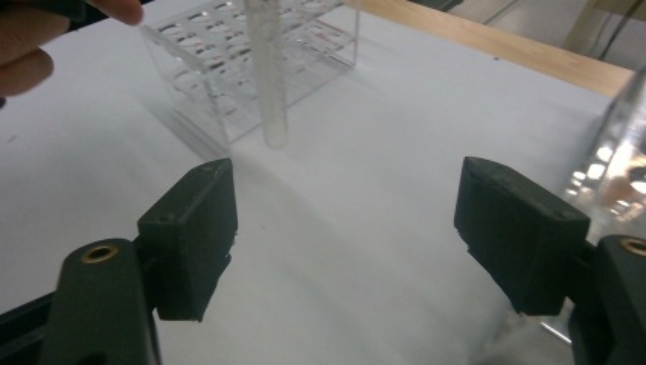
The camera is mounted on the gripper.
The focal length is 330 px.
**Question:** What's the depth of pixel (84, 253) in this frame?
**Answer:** 6.6 cm

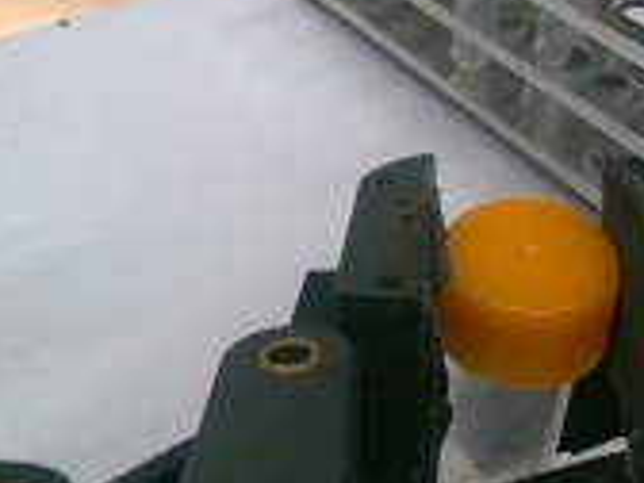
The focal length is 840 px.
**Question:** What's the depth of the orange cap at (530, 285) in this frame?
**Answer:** 8.9 cm

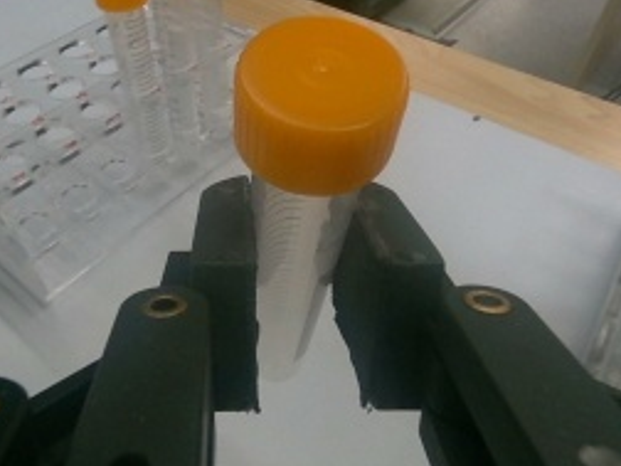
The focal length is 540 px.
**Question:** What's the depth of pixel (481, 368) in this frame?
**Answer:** 6.3 cm

